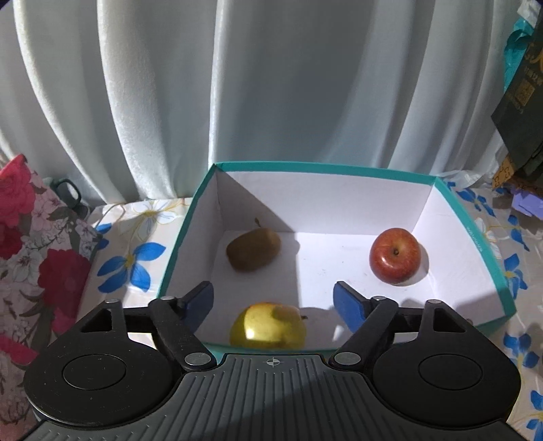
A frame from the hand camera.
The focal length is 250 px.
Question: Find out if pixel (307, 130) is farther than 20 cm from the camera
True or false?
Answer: true

